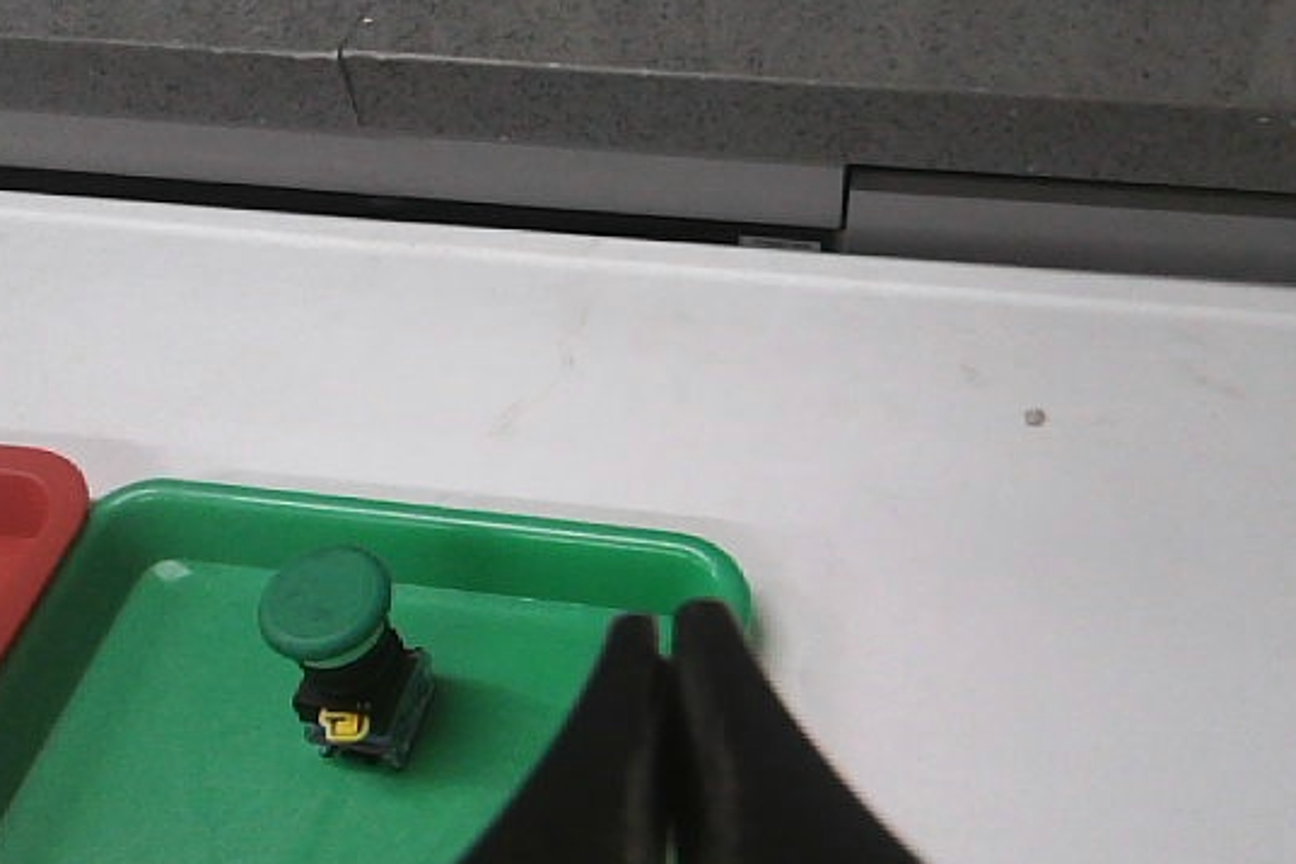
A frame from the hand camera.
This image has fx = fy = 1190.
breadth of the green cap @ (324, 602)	3.8 cm
